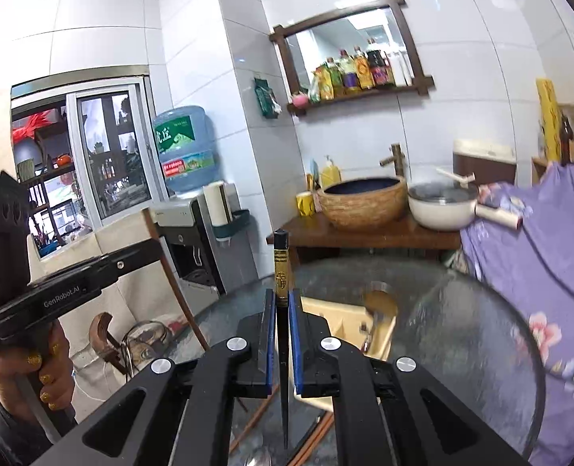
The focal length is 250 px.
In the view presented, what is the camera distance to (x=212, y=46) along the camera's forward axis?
89.3cm

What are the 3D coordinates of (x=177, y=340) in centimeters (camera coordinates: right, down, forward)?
(-26.3, 26.1, 51.2)

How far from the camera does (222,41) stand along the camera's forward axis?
863mm

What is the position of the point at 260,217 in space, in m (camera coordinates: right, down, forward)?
(-0.123, -0.074, 1.153)

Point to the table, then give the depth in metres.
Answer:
[454, 327], 0.365 metres

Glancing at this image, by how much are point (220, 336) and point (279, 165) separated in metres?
0.898

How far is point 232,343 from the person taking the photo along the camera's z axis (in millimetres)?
77

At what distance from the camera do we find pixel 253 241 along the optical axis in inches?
48.76

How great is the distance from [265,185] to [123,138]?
808 mm

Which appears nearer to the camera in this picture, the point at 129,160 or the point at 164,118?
the point at 164,118

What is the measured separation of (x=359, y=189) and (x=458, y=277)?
2.361ft

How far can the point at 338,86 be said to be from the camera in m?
1.027

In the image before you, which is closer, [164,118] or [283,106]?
[164,118]

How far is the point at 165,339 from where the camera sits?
660 mm

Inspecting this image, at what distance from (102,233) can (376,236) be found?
1162mm

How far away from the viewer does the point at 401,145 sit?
3.480 feet

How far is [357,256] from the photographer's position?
737 millimetres

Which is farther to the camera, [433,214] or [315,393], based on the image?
[433,214]
